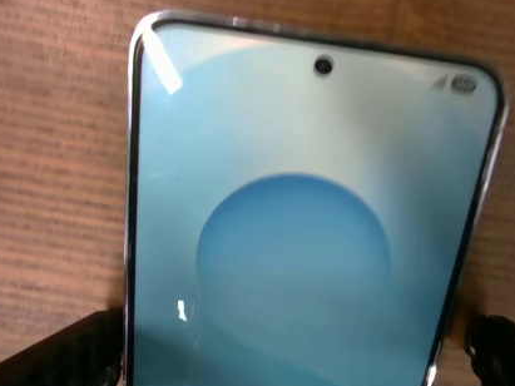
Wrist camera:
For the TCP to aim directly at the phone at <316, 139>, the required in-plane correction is 0.1 inches to the right and 1.8 inches up.
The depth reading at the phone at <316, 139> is 3.2 inches.
